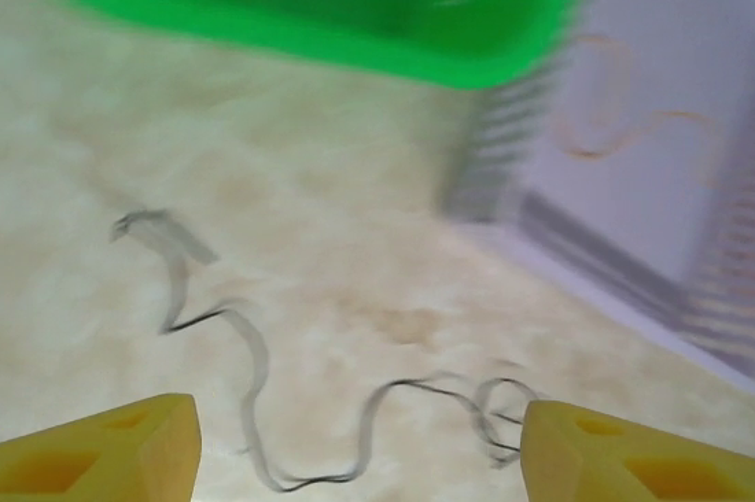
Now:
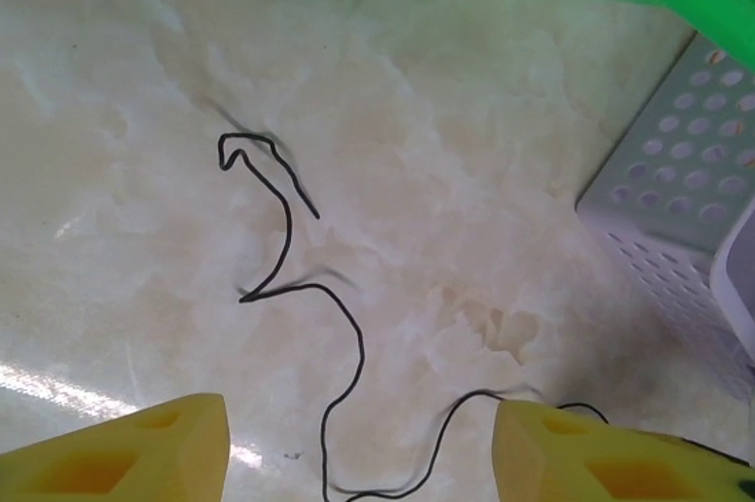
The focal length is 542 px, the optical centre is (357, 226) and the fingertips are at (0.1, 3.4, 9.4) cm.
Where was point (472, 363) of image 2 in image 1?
[383, 357]
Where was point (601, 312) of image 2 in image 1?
[502, 298]
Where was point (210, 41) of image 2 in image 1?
[105, 161]
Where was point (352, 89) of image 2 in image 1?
[217, 168]
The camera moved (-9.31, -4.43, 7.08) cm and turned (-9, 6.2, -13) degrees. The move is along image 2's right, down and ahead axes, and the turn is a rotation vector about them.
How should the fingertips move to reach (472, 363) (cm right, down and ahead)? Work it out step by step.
Match in image 1: (383, 357)
Lens distortion: small
With the camera's turn undone = (383, 357) rotated by (9, -6.2, 13) degrees = (305, 266)
Shift in x = 305 - 472 = -167 px
Pixels from centre = 305 - 357 = -52 px
Depth = (focal length × move right - pixels from centre × move ahead) / shift = (542 × (-9.31) - (-52) × 7.08) / (-167) = (-5046.02 - (-368.16)) / (-167) = -4677.86 / (-167) = 28.0 cm
Right of the camera = (x - centre x) × depth / focal length = (472 - 357) × 28.0 / 542 = 5.9 cm
Down from the camera = (y - centre y) × depth / focal length = (363 - 226) × 28.0 / 542 = 7.1 cm
From the fingertips = (right, down, depth) - fingertips = (5.9, 7.1, 28.0) - (0.1, 3.4, 9.4) = (5.8, 3.7, 18.6) cm
Is that point where the fingertips would close? no
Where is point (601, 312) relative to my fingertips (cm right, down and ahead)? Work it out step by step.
Match in image 1: (502, 298)
Lens distortion: small
With the camera's turn undone = (502, 298) rotated by (9, -6.2, 13) degrees = (430, 236)
Shift in x = 430 - 601 = -171 px
Pixels from centre = 430 - 357 = 73 px
Depth = (focal length × move right - pixels from centre × move ahead) / shift = (542 × (-9.31) - 73 × 7.08) / (-171) = (-5046.02 - 516.84) / (-171) = -5562.86 / (-171) = 32.5 cm
Right of the camera = (x - centre x) × depth / focal length = (601 - 357) × 32.5 / 542 = 14.6 cm
Down from the camera = (y - centre y) × depth / focal length = (312 - 226) × 32.5 / 542 = 5.2 cm
From the fingertips = (right, down, depth) - fingertips = (14.6, 5.2, 32.5) - (0.1, 3.4, 9.4) = (14.5, 1.8, 23.1) cm
Is that point where the fingertips would close? no
